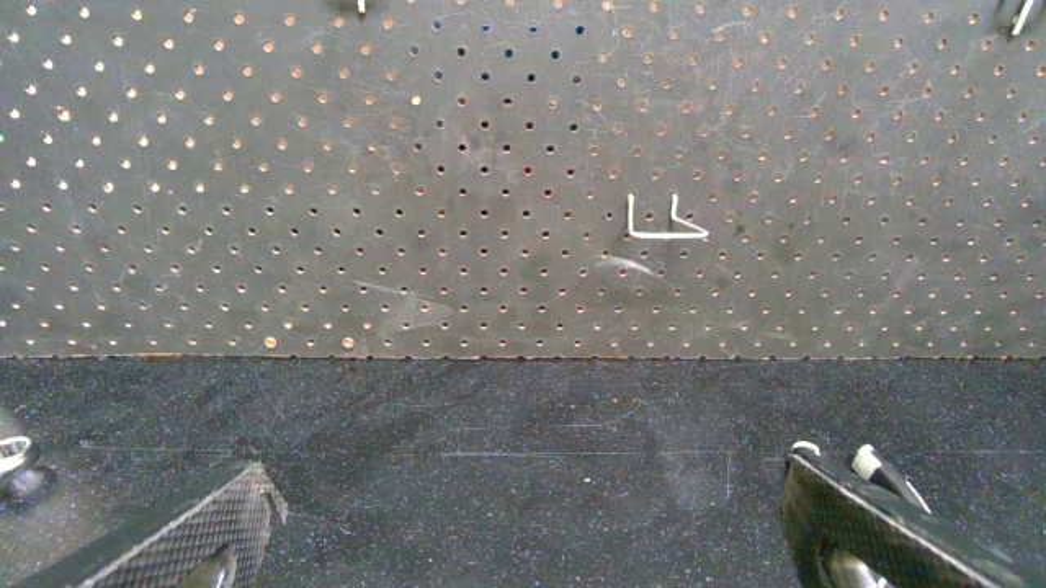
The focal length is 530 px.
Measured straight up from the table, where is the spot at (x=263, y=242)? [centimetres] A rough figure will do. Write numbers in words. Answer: eight centimetres
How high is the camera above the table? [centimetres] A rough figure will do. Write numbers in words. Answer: twenty-three centimetres
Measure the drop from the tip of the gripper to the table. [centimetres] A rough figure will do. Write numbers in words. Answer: fifteen centimetres
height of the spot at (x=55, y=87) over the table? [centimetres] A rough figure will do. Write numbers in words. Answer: seventeen centimetres
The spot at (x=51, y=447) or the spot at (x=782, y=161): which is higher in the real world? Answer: the spot at (x=782, y=161)
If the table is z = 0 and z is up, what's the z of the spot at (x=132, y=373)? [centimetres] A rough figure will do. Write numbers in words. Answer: zero centimetres
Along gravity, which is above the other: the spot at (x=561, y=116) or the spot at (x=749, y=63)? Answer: the spot at (x=749, y=63)
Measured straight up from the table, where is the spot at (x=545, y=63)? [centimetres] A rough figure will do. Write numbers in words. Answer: nineteen centimetres
